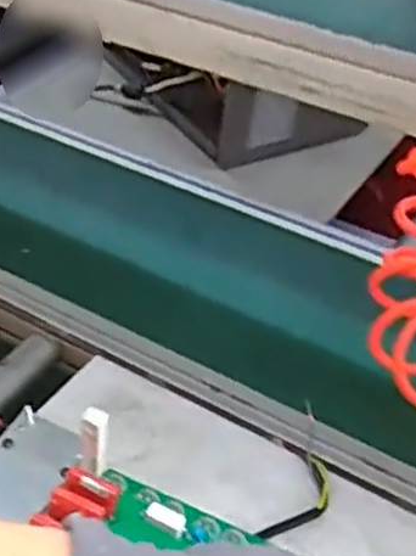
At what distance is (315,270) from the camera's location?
4.254ft

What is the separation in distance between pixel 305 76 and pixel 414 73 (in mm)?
86

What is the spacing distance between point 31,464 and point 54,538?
21.6 cm

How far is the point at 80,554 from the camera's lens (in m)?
0.287

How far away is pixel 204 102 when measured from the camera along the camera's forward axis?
1.366 m

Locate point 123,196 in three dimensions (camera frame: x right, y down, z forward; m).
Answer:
(-0.142, -0.132, 1.351)

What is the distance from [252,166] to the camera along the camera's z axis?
128.0 cm

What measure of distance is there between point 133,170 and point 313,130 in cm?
28.3

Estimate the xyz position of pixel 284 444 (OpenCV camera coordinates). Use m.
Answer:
(0.079, 0.175, 0.844)

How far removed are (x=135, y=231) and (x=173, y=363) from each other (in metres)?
0.449

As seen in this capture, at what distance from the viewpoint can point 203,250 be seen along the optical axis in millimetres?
1337

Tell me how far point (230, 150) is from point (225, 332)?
0.327 metres

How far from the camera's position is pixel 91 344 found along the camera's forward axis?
3.159ft

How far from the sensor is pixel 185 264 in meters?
1.351

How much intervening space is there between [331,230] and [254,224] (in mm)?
118

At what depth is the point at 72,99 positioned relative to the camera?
136.5cm

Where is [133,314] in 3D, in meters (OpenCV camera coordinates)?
(-0.103, 0.050, 1.098)

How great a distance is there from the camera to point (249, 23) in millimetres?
683
